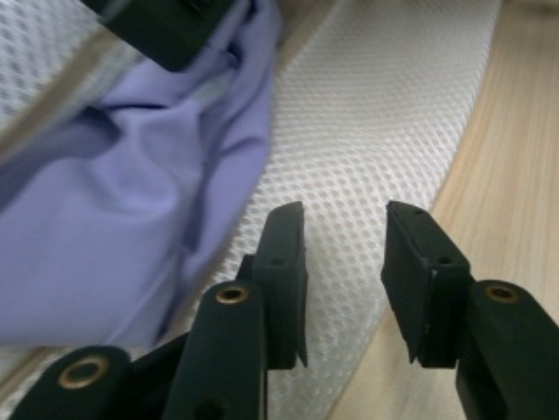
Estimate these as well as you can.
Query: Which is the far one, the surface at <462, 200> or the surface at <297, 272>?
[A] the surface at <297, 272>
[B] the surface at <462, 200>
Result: B
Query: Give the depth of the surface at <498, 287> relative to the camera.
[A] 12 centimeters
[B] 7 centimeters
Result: B
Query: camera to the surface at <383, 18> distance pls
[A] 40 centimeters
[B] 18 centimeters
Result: B
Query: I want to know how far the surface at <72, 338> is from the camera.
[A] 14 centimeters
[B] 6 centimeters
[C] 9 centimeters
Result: C
